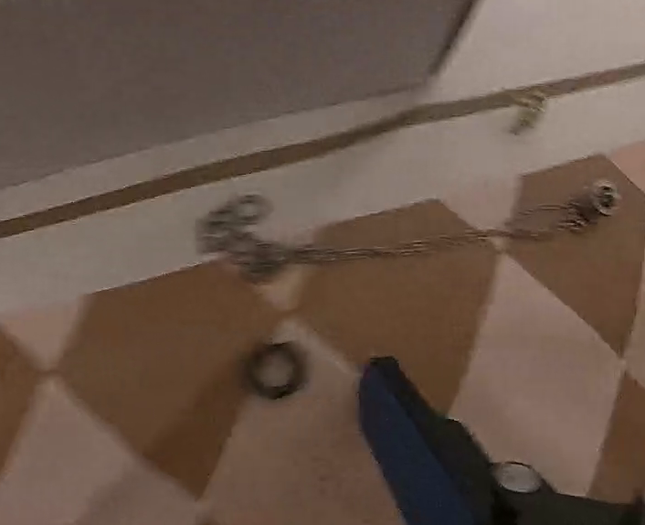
Let me check the distance from point column 573, row 294 to point column 117, row 344. In cm, please.

12 cm

Which lies at a shorter distance from the camera: point column 193, row 21 or point column 573, row 294?

point column 193, row 21

Can you tell how far point column 630, row 382 is from the camera? In cm, please.

14 cm

Please report the distance between the lens and point column 540, row 15. In cm, please.

16 cm

As seen in the photo, which lies farther from the camera: point column 117, row 344 or point column 556, row 115?

point column 556, row 115

